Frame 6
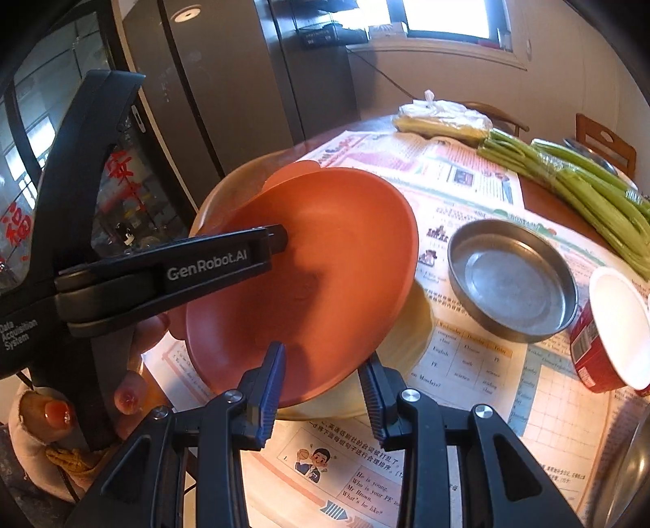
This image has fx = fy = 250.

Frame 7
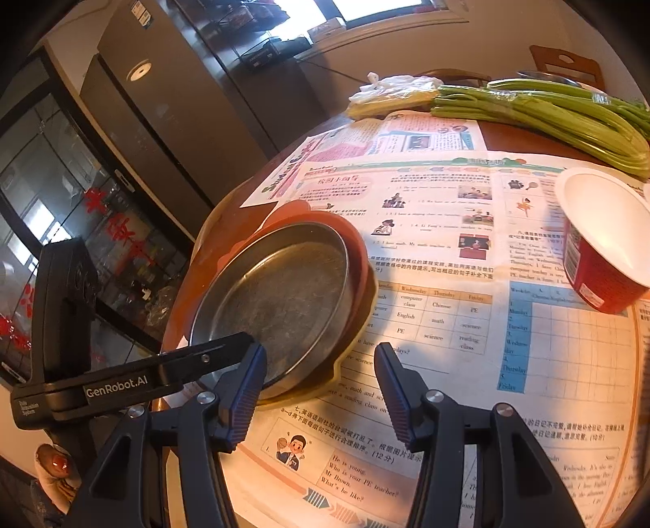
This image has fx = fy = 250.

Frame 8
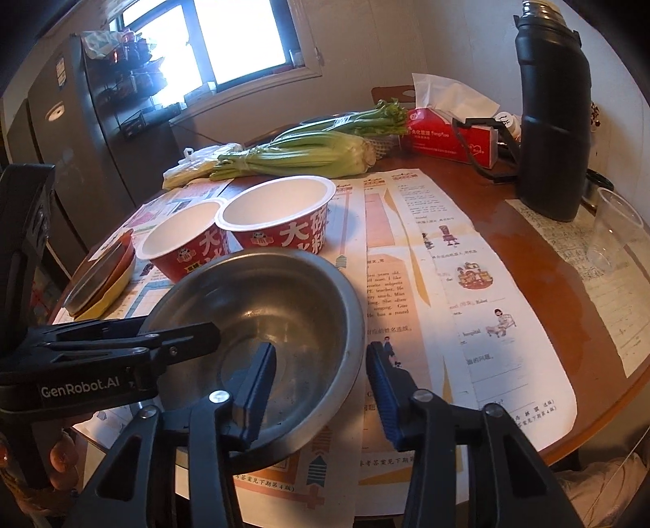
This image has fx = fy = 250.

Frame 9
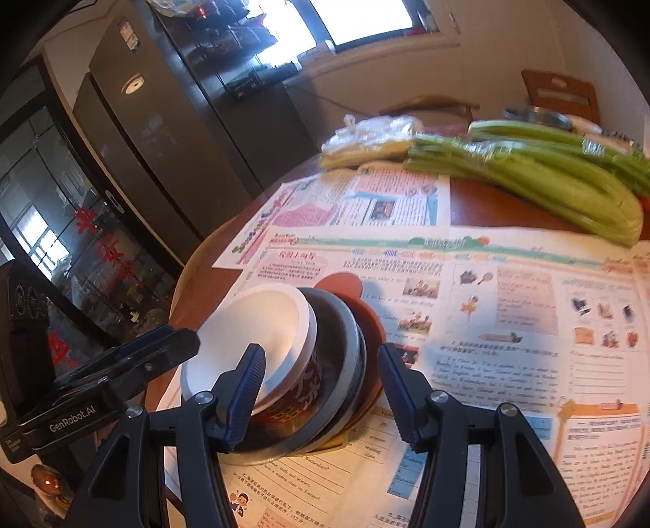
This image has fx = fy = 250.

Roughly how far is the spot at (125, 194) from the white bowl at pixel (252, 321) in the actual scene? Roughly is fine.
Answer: 61 inches
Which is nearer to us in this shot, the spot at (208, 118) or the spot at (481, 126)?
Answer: the spot at (481, 126)
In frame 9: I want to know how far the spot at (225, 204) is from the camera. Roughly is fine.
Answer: 36 inches
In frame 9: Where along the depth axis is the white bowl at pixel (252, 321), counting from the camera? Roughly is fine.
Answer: 7 inches
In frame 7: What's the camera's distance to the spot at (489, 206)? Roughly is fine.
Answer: 7 inches
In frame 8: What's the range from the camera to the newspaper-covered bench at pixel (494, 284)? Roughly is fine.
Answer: 6 inches
